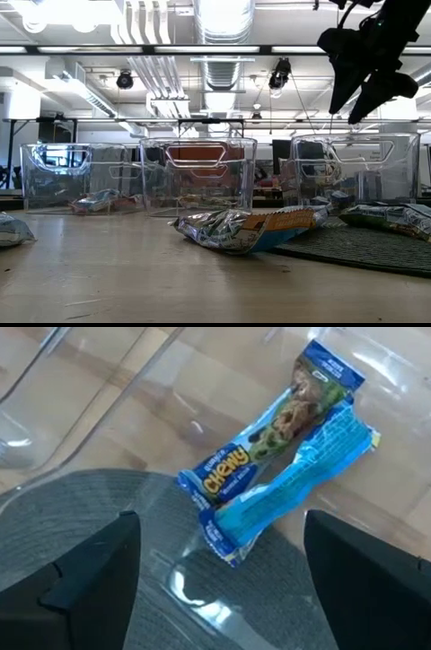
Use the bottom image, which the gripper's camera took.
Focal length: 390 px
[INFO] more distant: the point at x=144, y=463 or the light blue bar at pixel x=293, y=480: The point at x=144, y=463
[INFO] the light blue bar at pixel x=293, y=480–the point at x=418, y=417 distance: 10 centimetres
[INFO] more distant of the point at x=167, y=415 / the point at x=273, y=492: The point at x=167, y=415
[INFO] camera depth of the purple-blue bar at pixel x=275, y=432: 24 centimetres
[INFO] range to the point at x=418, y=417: 26 centimetres
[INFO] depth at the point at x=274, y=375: 27 centimetres
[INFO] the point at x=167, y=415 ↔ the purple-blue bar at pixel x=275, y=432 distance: 8 centimetres
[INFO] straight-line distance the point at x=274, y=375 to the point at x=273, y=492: 9 centimetres
